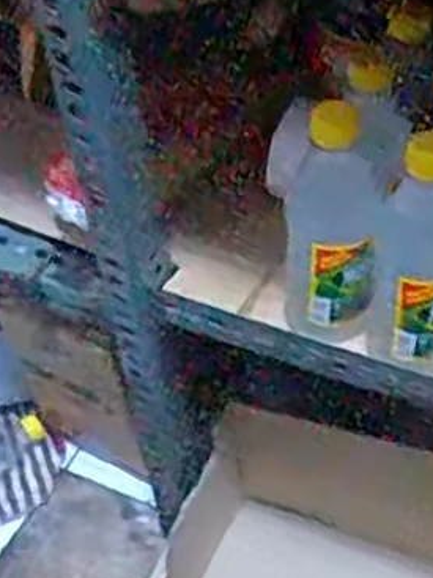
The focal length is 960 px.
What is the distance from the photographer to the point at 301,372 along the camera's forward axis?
682 mm

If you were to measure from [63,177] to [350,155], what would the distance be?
0.251 meters

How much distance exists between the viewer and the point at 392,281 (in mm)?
614

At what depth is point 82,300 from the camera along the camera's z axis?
0.747 m

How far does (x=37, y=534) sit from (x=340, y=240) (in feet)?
1.921

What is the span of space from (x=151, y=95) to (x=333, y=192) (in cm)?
12.5

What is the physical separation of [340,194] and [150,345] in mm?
227

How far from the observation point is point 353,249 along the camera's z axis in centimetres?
60.4

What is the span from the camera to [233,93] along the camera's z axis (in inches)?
22.06

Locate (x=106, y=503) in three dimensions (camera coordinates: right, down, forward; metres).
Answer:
(-0.120, 0.235, 1.058)

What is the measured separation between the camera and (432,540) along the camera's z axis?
93.4 centimetres

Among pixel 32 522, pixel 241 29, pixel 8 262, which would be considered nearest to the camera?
pixel 241 29

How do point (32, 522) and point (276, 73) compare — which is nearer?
point (276, 73)

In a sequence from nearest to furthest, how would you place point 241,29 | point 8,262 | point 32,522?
point 241,29 < point 8,262 < point 32,522

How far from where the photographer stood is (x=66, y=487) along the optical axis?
106.5 centimetres

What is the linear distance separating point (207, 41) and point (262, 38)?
3.5 cm

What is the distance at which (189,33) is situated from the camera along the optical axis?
1.759 ft

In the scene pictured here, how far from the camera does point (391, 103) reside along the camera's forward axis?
0.515 metres

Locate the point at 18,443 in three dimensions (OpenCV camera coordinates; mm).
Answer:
(-217, 170, 1070)

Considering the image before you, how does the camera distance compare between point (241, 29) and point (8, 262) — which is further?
point (8, 262)

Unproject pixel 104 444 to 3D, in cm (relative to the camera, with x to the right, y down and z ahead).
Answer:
(-12.4, 17.4, 108.0)

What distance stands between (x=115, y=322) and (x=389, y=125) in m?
0.301
